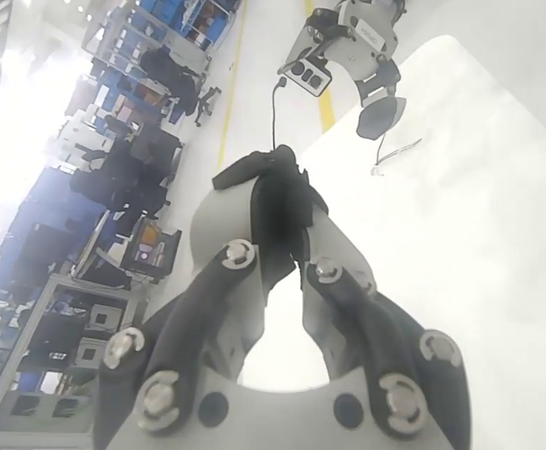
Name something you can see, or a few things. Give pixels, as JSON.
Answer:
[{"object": "zip tie", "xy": [274, 115]}]

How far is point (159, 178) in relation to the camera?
4.544 m

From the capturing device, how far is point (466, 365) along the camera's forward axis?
33.1 centimetres

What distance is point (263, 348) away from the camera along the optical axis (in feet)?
1.993

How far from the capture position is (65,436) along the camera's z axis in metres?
2.669

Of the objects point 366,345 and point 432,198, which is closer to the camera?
point 366,345

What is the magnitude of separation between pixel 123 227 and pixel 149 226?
0.702 meters

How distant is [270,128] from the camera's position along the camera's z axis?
8.452 feet

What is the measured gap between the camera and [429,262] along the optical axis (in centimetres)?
39.4

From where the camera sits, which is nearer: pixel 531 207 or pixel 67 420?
pixel 531 207

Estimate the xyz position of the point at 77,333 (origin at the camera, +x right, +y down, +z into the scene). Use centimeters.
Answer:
(-184.3, 99.3, 321.4)

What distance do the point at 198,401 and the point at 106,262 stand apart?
3636mm

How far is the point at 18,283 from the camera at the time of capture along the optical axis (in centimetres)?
331.9

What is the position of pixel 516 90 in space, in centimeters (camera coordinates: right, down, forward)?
(89.4, -49.7, 106.6)

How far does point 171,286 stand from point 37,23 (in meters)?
6.602

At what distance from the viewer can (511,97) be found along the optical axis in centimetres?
36.8

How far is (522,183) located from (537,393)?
0.203 meters

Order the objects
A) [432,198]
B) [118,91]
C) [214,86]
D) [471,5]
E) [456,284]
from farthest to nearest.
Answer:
[118,91], [214,86], [471,5], [432,198], [456,284]
